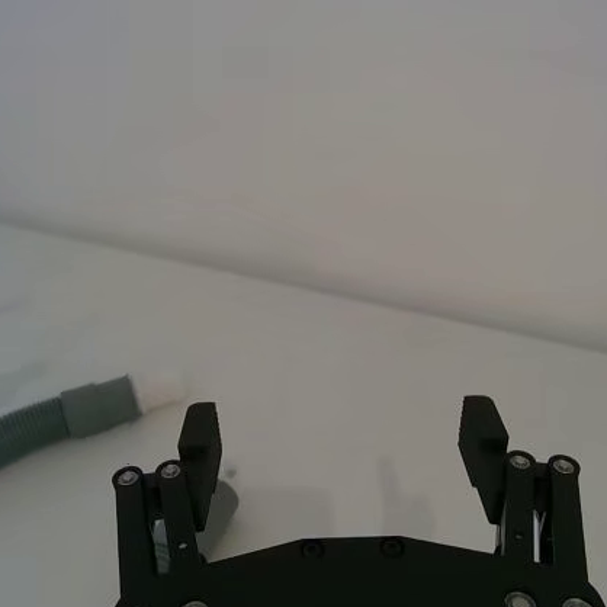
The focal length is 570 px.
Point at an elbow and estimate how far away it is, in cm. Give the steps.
Position in the image: (32, 433)
Edge pixels: (37, 402), (54, 444)
Span in pixels = √((54 − 37)² + (444 − 402)²) = 45 px
True span ≈ 2.5 cm
Depth = focal length × true span / span in pixels = 570 × 2.5 / 45 = 31.7 cm
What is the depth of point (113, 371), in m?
0.361
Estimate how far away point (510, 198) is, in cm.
35.0
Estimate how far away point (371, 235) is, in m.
0.402
